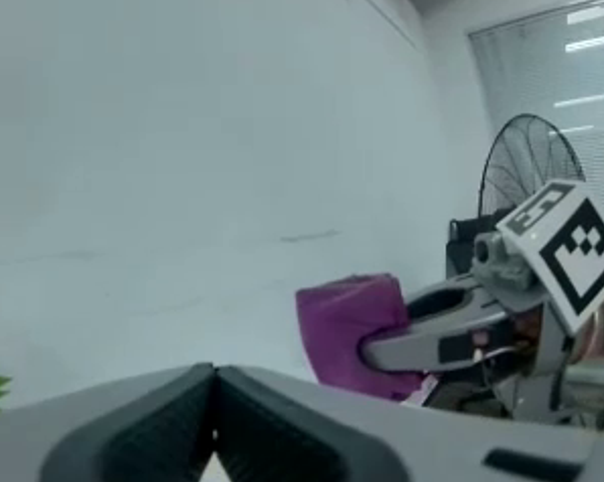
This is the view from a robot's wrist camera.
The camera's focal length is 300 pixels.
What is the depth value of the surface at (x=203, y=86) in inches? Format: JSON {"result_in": 21.5}
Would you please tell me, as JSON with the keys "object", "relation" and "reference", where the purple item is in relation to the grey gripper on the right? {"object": "purple cloth", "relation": "held in", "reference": "grey gripper on the right"}
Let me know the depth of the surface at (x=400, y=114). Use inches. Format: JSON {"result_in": 54.4}
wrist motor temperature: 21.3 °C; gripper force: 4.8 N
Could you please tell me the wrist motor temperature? The wrist motor temperature is 21.3 °C.
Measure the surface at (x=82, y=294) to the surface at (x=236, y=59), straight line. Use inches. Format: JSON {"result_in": 23.1}
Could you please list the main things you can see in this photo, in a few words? Grippers, cloth, fan, marker cube, wall, window blinds
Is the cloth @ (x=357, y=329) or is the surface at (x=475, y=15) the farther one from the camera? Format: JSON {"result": "surface at (x=475, y=15)"}
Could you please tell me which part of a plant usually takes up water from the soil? The roots usually take up water from the soil.
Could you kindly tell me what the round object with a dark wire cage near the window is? It looks like an electric fan.
